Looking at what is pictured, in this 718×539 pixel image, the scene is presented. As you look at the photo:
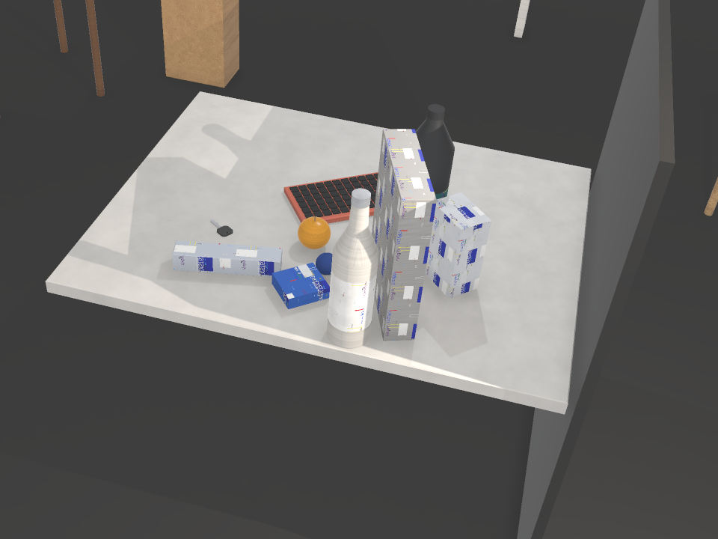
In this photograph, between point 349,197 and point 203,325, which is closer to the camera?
point 203,325

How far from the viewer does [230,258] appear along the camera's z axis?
1683mm

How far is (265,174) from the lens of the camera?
6.448ft

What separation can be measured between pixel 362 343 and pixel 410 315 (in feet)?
0.32

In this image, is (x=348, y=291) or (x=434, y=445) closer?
(x=348, y=291)

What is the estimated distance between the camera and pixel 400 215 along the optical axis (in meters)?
1.43

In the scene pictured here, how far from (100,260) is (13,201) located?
1.29 metres

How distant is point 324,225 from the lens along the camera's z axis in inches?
69.09

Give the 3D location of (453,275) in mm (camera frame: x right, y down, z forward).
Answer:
(172, 10, 1665)

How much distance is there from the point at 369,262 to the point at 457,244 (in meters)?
0.22

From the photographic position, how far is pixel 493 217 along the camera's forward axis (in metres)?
1.91

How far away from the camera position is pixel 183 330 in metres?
2.46

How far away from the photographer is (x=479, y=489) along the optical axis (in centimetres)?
213.6

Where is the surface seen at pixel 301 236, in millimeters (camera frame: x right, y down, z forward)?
(-111, -62, 1755)

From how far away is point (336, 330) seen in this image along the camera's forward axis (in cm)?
156.3

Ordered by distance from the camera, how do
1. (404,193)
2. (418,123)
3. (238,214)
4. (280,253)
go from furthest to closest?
(418,123) > (238,214) > (280,253) > (404,193)

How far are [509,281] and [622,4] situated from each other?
10.089 feet

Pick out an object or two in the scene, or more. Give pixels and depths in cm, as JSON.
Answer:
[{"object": "box", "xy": [457, 245], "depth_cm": 162.2}, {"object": "key", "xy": [222, 229], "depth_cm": 180.4}]
